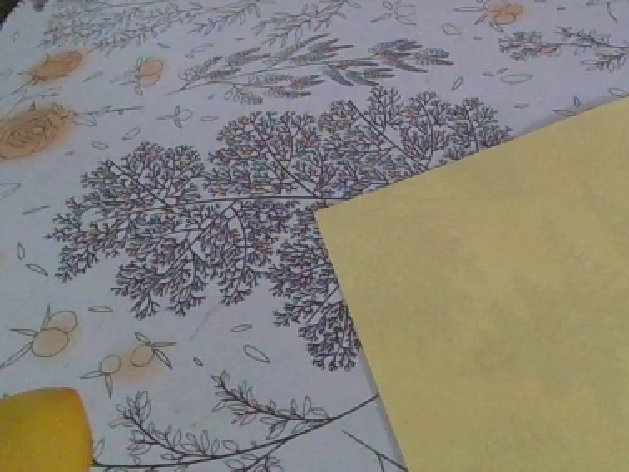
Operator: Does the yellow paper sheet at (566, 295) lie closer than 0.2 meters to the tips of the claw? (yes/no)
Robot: Yes.
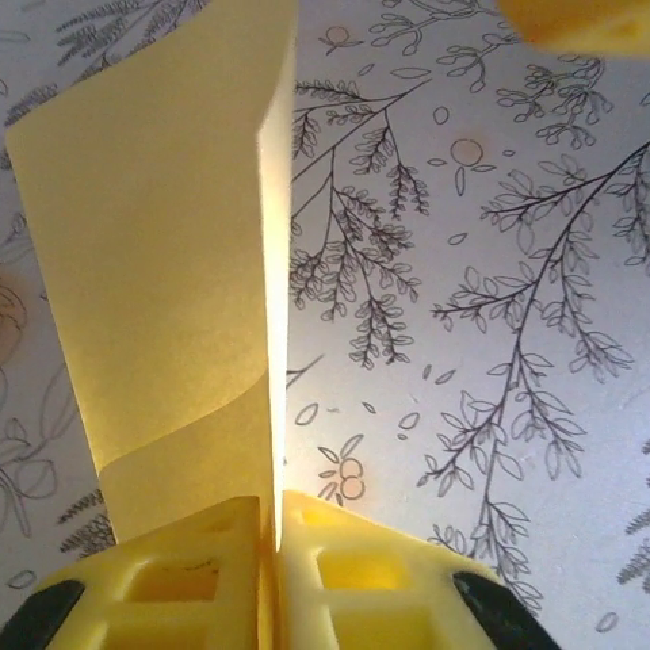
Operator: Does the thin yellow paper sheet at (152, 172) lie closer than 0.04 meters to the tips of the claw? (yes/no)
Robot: No.
